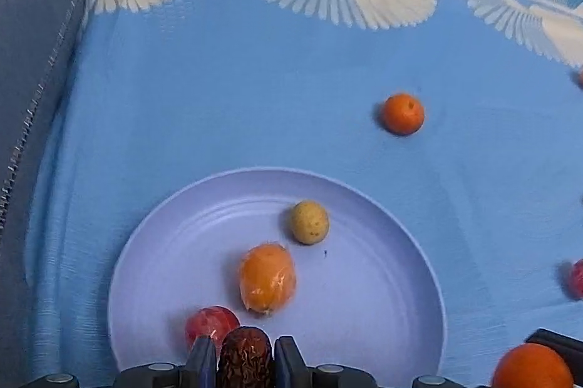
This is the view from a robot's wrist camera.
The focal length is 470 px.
Q: With scissors working down from the picture's top, which of the small yellow-green fruit seen at column 308, row 221 or the orange fruit seen at column 534, row 373 do they reach first?
A) the orange fruit
B) the small yellow-green fruit
A: B)
Q: Ranking the objects by how close they appear to the image's bottom edge, closest first, does the orange fruit seen at column 534, row 373 rank above the small yellow-green fruit seen at column 308, row 221?
A) yes
B) no
A: A)
Q: Which half of the photo would a careless crop have to discard to lose the orange fruit seen at column 534, row 373, left or right?
A) right
B) left
A: A)
Q: To increase the gap between the orange fruit seen at column 534, row 373 and the small yellow-green fruit seen at column 308, row 221 by moving only the orange fruit seen at column 534, row 373, do I sweep it left or right in the image?
A) right
B) left
A: A)
